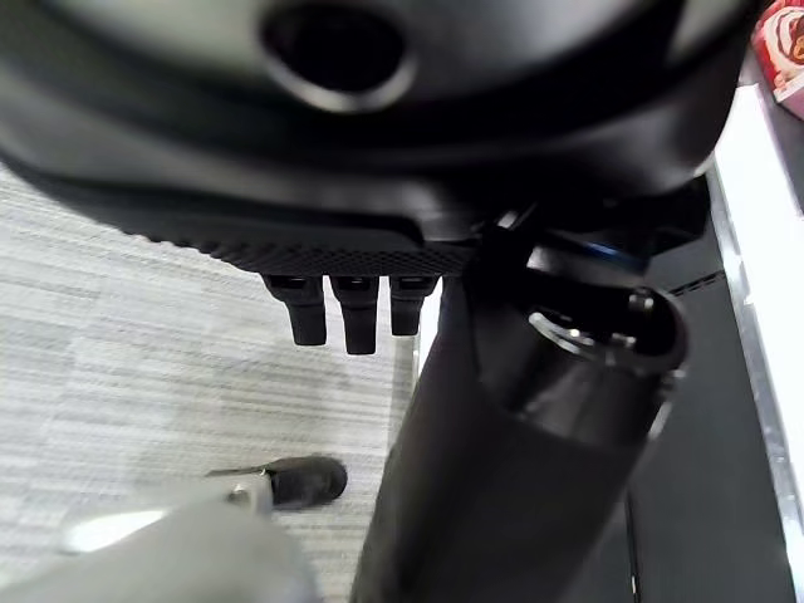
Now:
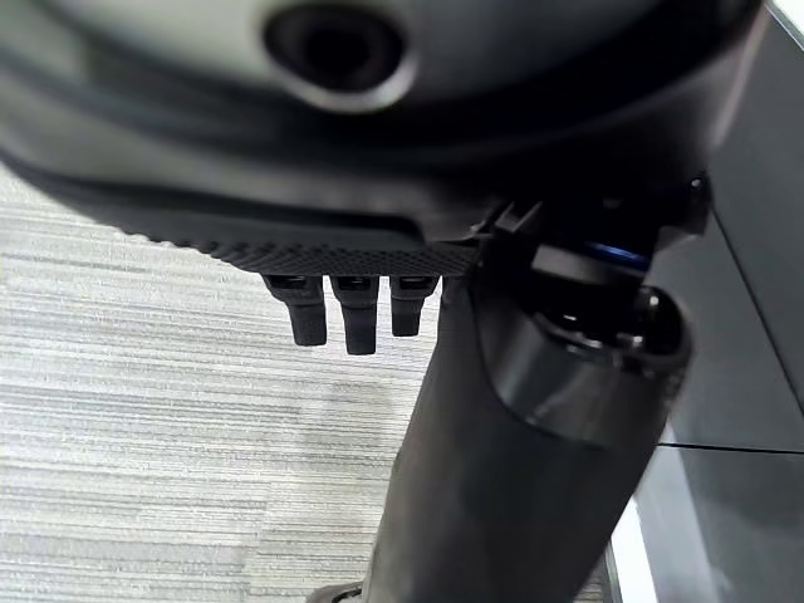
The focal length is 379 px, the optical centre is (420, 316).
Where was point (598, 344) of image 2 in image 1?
on the gripper
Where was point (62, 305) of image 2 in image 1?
out of view
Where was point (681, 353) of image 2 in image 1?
on the gripper
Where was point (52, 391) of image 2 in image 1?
out of view
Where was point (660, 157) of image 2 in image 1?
moved
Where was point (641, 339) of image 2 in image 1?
on the gripper
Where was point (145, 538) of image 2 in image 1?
out of view
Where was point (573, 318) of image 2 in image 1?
on the gripper
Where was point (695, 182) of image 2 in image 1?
on the gripper
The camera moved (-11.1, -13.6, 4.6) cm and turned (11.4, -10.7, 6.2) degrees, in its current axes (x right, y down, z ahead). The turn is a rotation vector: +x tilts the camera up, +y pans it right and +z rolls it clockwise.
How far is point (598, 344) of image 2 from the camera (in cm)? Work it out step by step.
Match in image 1: it moves with the camera, so can't triangulate
Depth ≈ 6.4 cm
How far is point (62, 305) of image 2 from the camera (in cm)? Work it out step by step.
Match in image 1: out of view, so can't triangulate
Depth ≈ 61.2 cm
